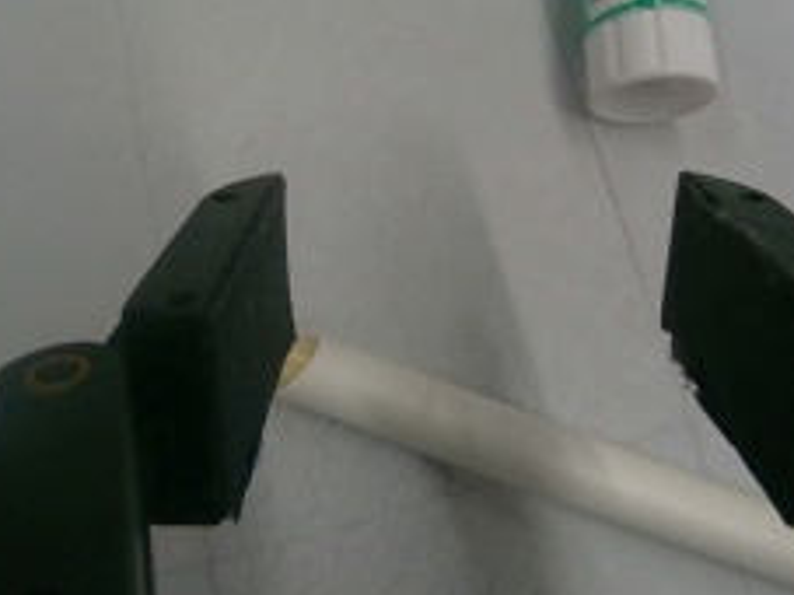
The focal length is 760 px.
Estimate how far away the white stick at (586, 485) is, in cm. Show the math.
Real size ≈ 1.2 cm
Opposite edges: (578, 509), (602, 443)
Size in pixels = √((602 - 578)² + (509 - 443)²) = 70 px
Distance from the camera = focal length × real size / size in pixels = 760 × 1.2 / 70 = 13.0 cm
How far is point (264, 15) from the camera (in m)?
0.17
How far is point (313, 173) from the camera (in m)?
0.16
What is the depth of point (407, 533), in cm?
13.7
